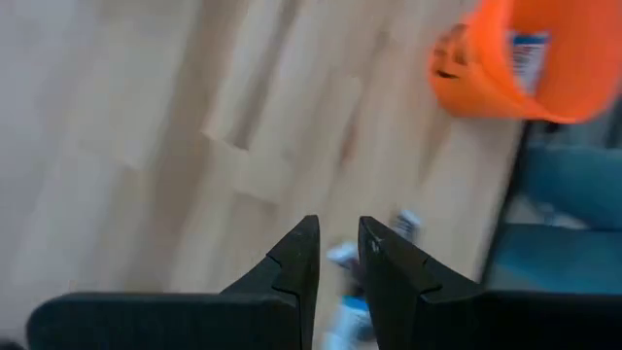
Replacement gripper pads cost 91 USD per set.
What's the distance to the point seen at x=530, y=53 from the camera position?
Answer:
about 12.3 inches
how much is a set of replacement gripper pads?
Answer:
91 USD per set
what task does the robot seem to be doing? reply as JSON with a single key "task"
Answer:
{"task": "probably picking up small items and putting them in a container"}
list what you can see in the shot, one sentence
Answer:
There's an orange container with something inside, a blurry blue, white and dark item by the gripper, black gripper fingers, and something teal off to the side.
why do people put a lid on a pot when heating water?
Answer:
The lid traps heat and steam, so the water boils sooner.
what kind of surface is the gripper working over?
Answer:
It's a light wood surface with a plank-like grain.
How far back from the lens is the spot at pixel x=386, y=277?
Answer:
about 3.0 inches
